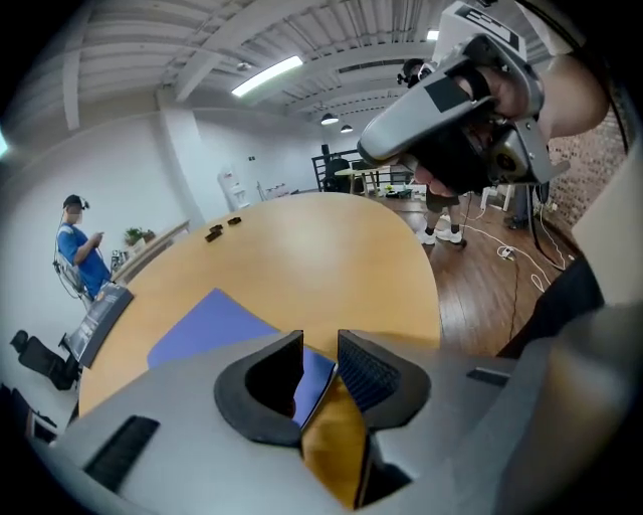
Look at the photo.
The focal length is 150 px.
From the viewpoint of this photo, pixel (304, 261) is twenty-two centimetres away.
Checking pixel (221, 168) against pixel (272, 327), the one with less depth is pixel (272, 327).
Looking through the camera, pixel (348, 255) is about twenty-one centimetres away.
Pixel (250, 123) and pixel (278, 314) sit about four hundred fifty-six centimetres from each other.
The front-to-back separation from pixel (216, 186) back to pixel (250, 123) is fifty-three centimetres.
